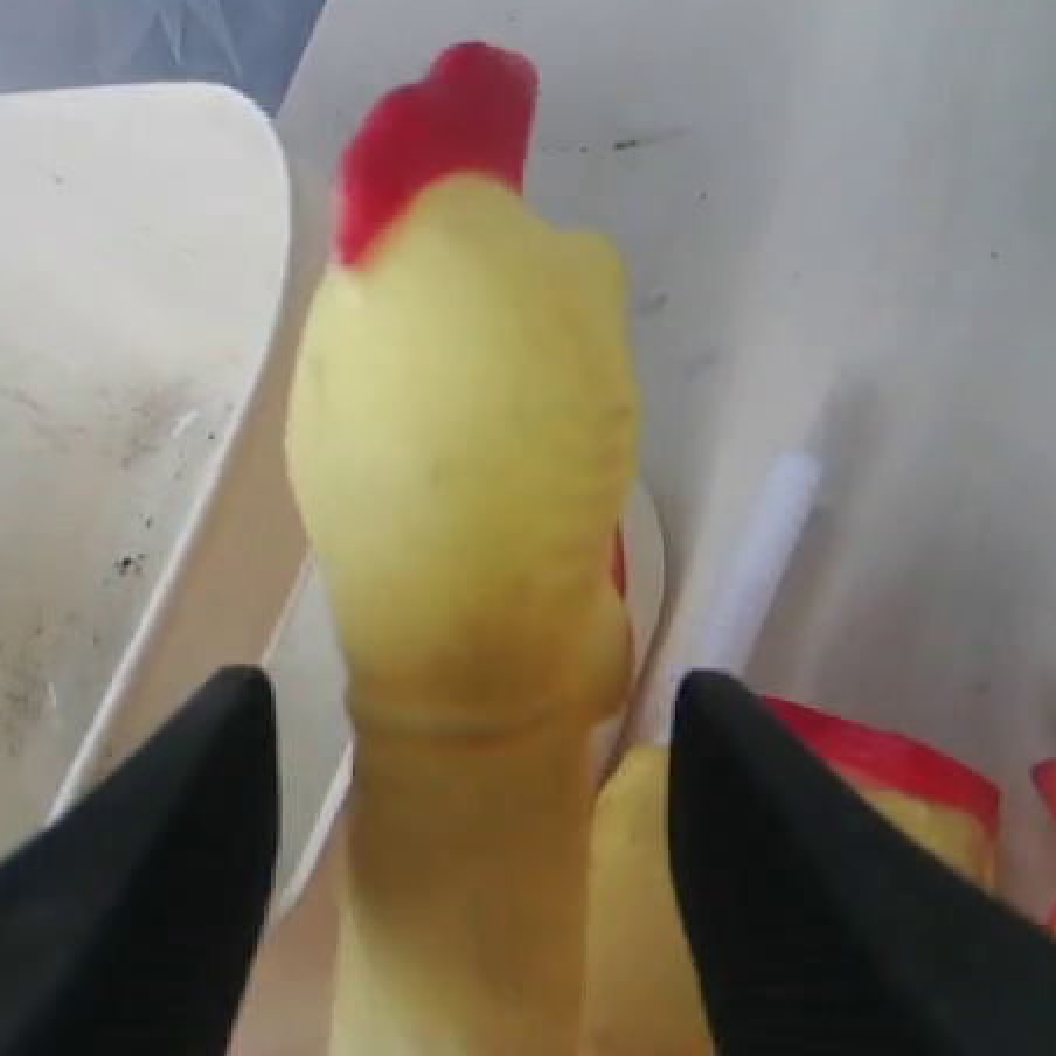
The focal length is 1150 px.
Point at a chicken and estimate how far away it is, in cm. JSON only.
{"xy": [463, 396], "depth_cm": 10.5}
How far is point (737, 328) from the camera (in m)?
0.29
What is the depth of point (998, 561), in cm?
23.3
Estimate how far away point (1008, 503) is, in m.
0.24
